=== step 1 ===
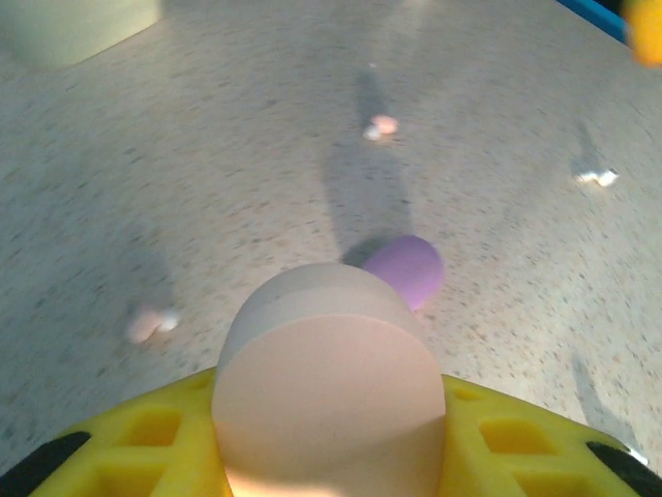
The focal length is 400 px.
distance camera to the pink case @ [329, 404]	2.5 inches
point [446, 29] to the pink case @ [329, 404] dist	17.3 inches
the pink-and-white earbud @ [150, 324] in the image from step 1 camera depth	8.2 inches
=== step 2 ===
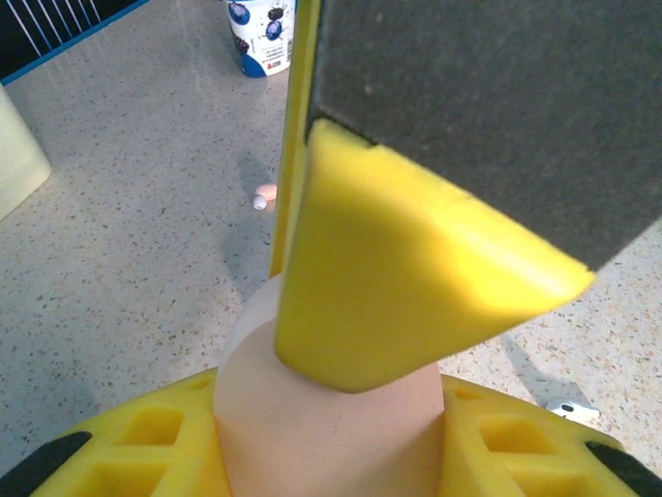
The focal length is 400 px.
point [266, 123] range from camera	16.4 inches
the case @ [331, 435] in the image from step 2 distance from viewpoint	2.6 inches
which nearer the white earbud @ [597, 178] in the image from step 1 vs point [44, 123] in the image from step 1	point [44, 123] in the image from step 1
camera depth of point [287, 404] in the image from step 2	2.5 inches
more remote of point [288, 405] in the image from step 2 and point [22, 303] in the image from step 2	point [22, 303] in the image from step 2
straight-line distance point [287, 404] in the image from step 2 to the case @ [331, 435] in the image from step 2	0.4 inches
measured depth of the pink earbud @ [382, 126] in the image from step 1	12.2 inches
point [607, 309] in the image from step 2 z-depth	11.3 inches
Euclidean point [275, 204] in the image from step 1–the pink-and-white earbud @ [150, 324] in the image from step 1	4.3 inches
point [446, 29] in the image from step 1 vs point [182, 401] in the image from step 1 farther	point [446, 29] in the image from step 1
